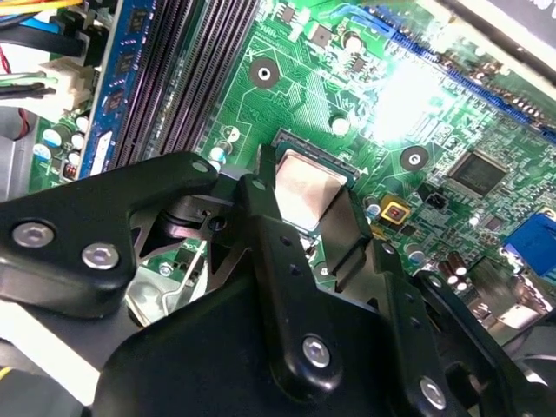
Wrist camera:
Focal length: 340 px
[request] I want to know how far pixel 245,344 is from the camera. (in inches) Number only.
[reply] 2.6
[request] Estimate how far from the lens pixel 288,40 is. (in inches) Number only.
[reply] 5.2
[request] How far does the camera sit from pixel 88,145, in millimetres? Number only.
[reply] 124
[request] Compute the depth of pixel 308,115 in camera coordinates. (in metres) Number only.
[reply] 0.146
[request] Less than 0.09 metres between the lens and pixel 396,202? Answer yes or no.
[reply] no
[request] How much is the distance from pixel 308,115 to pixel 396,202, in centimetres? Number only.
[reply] 5.6
